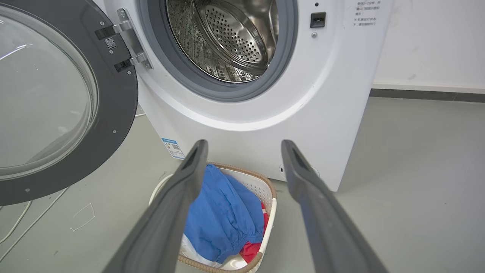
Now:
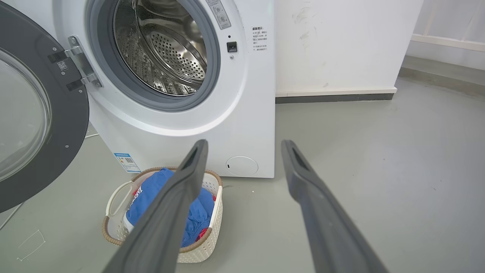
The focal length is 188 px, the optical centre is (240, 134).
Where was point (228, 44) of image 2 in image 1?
[312, 15]
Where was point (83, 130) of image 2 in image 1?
[131, 115]
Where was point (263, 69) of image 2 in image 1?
[362, 54]
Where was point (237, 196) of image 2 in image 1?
[288, 205]
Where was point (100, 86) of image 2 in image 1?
[150, 68]
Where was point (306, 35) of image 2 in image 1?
[397, 9]
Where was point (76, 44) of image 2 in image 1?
[126, 18]
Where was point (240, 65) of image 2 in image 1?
[325, 45]
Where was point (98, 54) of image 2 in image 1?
[148, 29]
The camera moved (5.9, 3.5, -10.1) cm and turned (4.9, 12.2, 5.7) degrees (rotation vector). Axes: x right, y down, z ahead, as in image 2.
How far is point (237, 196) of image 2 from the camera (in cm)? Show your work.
Match in image 1: (288, 205)
Lens distortion: small
Without the rotation = (288, 205) rotated by (-4.9, -12.2, -5.7) degrees = (255, 218)
Parallax in y = 218 - 196 = 22 px
Pixels from centre = 218 - 134 = 84 px
Depth = (focal length × move down - pixels from centre × move ahead) / parallax = (188 × 3.5 - 84 × (-10.1)) / 22 = (658 - (-848.4)) / 22 = 1506.4 / 22 = 68.5 cm
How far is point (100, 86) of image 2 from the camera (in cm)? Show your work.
Match in image 1: (150, 68)
Lens distortion: small
Without the rotation = (150, 68) rotated by (-4.9, -12.2, -5.7) degrees = (91, 90)
Parallax in x = 91 - 100 = -9 px, too small to triangulate
Depth ≈ 54.4 cm
